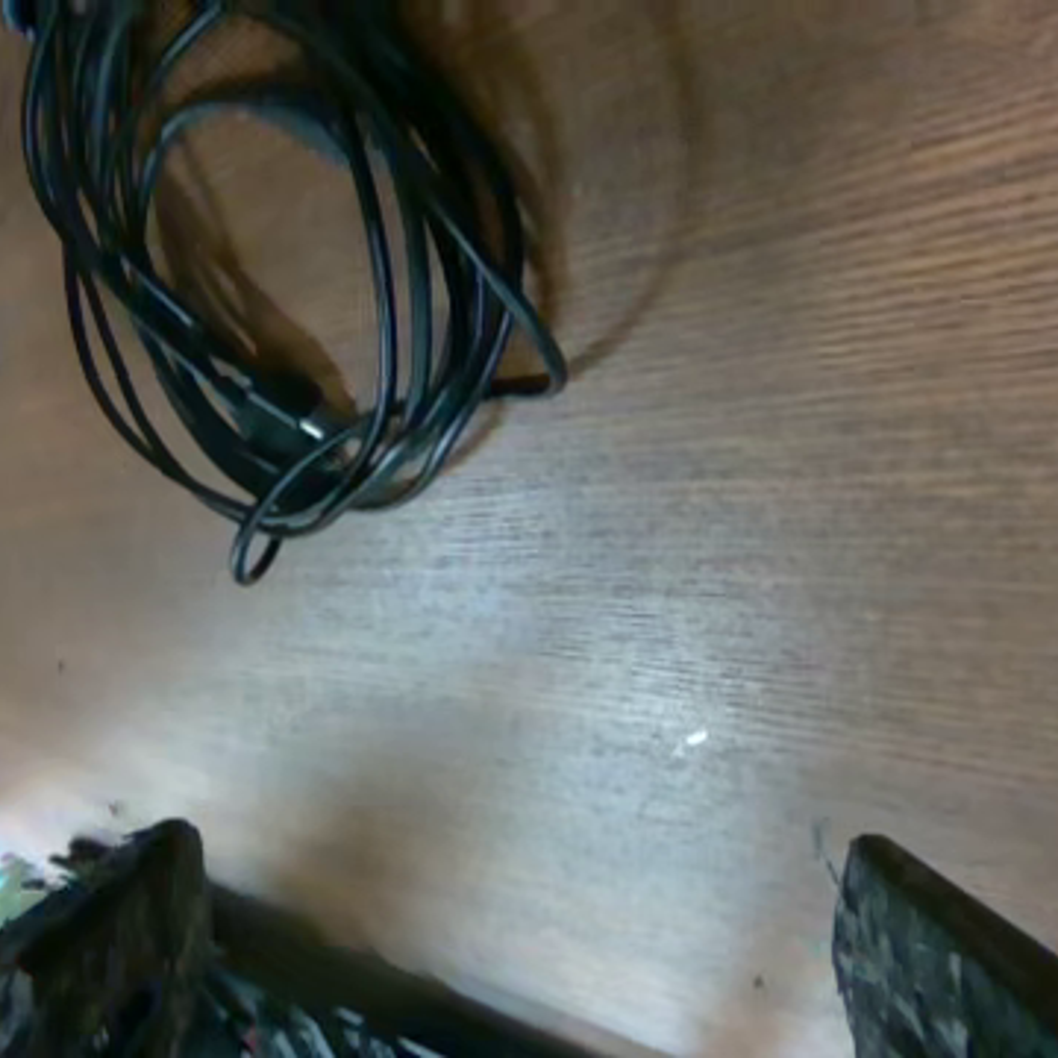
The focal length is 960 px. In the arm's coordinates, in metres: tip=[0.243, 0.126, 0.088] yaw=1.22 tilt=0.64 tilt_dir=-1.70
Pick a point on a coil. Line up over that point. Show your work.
Coil: pixel (304, 265)
Going straight down, the gripper lands at: (874, 484)
Error right in the picture ≈ -0.140 m
Error up in the picture ≈ 0.012 m
Picture right, in the arm's axes = (cos(yaw), sin(yaw)) = (cos(1.22), sin(1.22)) = (0.344, 0.939)
Picture up, in the arm's axes = (-sin(yaw), cos(yaw)) = (-0.939, 0.344)
Move = error right · picture right + error up · picture up = -0.140 · (0.344, 0.939) + 0.012 · (-0.939, 0.344) = (-0.059, -0.127) m
Target = tip + move = (0.243, 0.126) + (-0.059, -0.127) = (0.184, -0.001) m
Distance to move = √((-0.059)² + (-0.127)²) = 0.140 m
Already lined up (within 0.02 m)? 0.140 ≥ 0.02, so no
